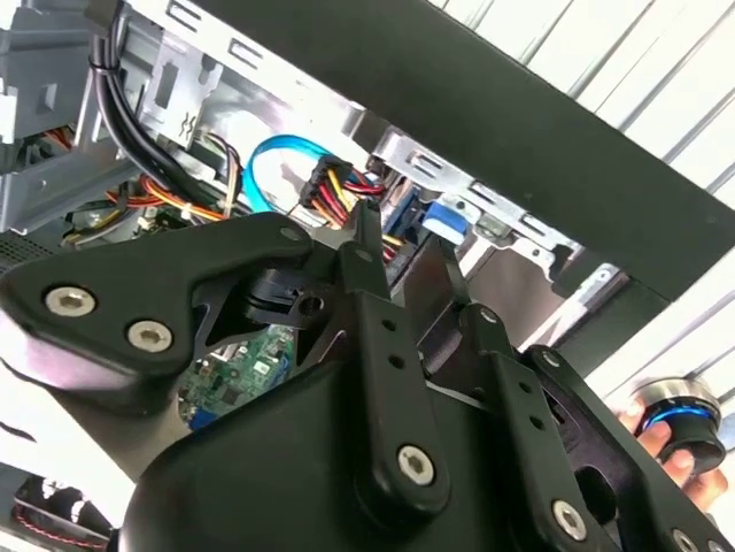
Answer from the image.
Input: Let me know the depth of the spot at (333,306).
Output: 11 cm
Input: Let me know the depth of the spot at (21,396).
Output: 7 cm
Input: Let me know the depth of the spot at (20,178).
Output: 20 cm
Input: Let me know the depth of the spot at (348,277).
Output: 11 cm
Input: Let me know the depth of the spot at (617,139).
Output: 14 cm
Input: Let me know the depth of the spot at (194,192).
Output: 26 cm
